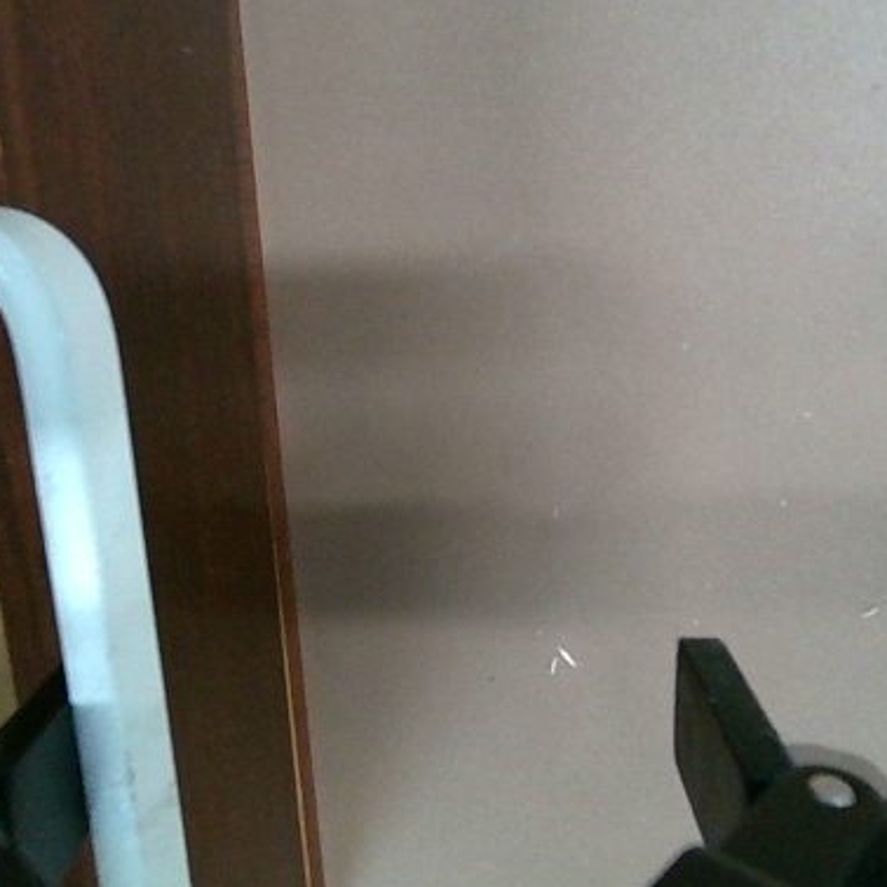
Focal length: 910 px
[INFO] tool tip to the white handle: 10 centimetres
